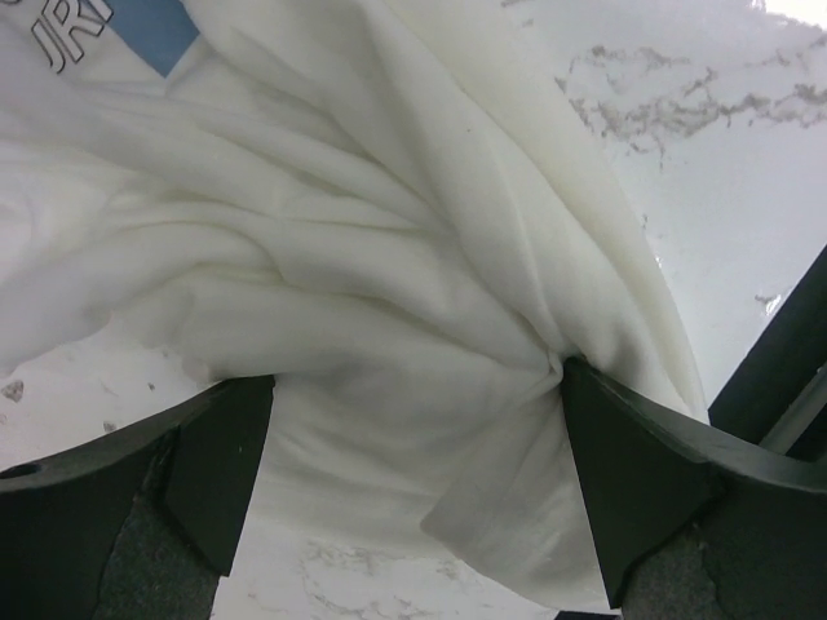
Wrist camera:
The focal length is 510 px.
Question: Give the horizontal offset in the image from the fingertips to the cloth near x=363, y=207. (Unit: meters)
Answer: 0.013 meters to the left

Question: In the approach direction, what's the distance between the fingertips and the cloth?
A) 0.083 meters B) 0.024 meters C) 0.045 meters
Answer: B

